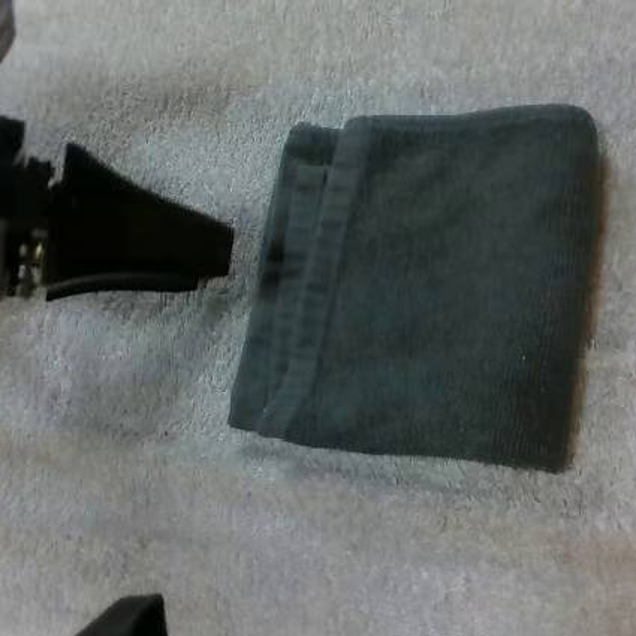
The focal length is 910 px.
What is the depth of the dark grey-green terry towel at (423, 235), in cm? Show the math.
Physical size ≈ 14.2 cm
Edges: (399, 454), (437, 117)
Apparent size = √((437 − 399)² + (454 − 117)²) = 339 px
Distance = focal length × physical size / apparent size = 910 × 14.2 / 339 = 38.1 cm
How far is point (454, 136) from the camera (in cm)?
37.9
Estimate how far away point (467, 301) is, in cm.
36.1
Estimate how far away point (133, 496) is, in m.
0.407
